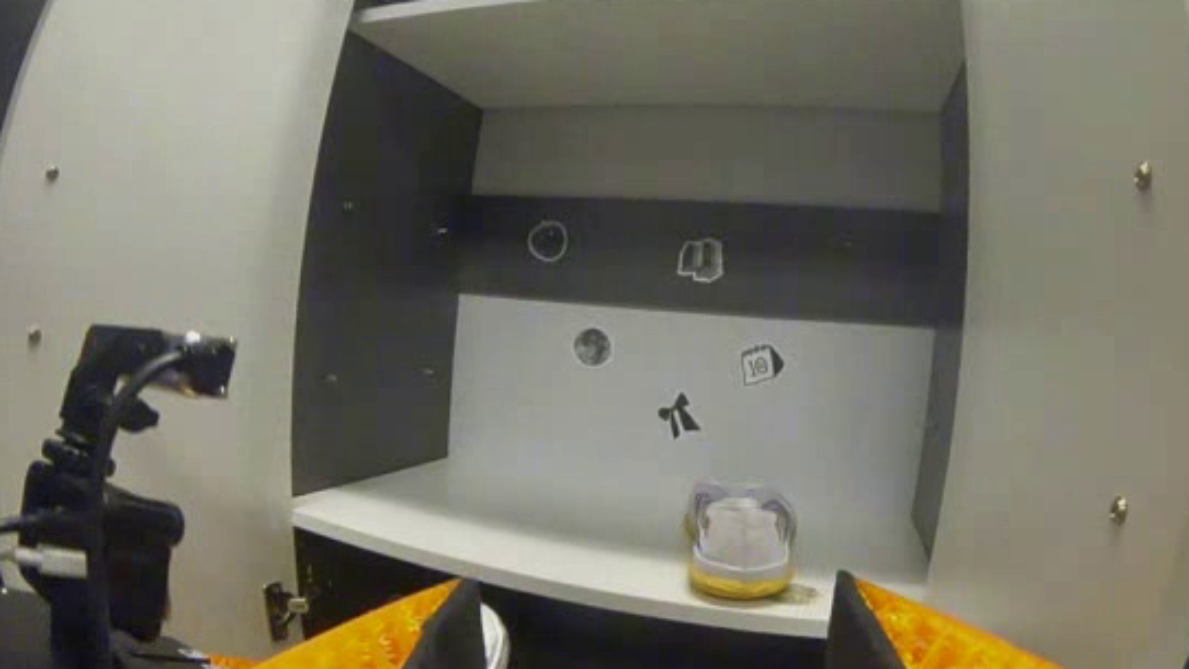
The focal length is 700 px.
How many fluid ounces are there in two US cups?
16 fluid ounces
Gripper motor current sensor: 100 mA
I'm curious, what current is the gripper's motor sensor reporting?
The gripper motor current sensor reports 100 mA.
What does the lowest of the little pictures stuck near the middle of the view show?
A black ribbon bow
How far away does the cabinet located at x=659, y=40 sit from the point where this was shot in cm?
52.5 centimeters
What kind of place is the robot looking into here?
It is looking into an open cabinet with white shelves.
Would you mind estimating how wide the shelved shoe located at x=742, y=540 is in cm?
6.7 centimeters
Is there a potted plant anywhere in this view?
No, there isn't one.
